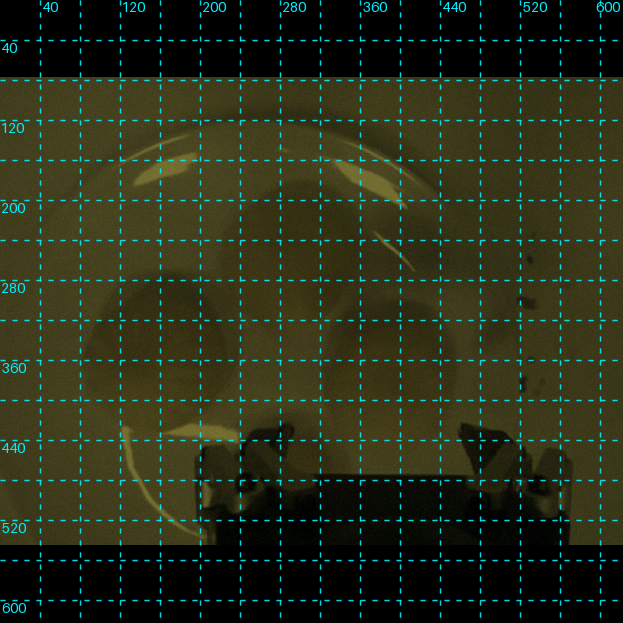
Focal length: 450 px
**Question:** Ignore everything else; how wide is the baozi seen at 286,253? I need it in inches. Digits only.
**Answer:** 3.4

